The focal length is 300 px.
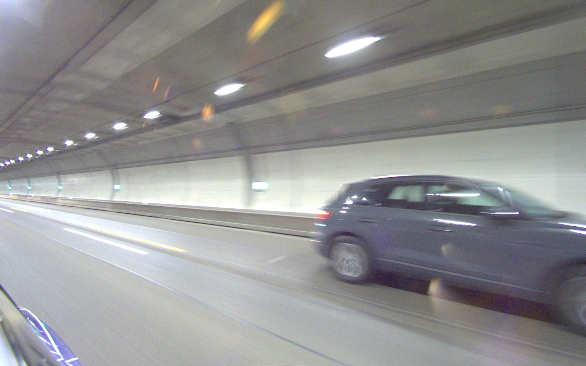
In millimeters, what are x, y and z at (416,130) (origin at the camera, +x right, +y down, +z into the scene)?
(4521, -1758, 10755)

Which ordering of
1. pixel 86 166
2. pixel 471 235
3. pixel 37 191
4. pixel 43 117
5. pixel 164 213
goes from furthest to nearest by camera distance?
pixel 37 191, pixel 86 166, pixel 43 117, pixel 164 213, pixel 471 235

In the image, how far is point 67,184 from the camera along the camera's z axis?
132 feet

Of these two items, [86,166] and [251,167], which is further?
[86,166]

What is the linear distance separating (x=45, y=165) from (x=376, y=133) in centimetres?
4883

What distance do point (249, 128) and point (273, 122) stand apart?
1757mm

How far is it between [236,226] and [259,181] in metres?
6.47

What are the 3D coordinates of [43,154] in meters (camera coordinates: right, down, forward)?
(-26.13, -2.85, 32.52)

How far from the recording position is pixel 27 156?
114 feet

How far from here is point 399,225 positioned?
3.99m

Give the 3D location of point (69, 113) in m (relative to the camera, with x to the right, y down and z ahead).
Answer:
(-11.37, -3.47, 15.80)

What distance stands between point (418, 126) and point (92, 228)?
12.1m

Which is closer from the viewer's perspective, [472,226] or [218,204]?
[472,226]

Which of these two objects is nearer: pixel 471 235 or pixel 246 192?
pixel 471 235

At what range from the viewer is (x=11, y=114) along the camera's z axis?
636 inches

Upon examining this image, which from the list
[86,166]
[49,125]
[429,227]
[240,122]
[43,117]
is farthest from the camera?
[86,166]

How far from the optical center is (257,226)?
9.52 metres

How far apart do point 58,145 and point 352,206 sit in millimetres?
29392

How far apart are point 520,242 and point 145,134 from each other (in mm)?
20820

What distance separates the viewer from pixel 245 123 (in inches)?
613

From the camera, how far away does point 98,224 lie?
39.8 ft

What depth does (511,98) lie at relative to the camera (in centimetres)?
881

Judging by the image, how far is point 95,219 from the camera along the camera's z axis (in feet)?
46.5
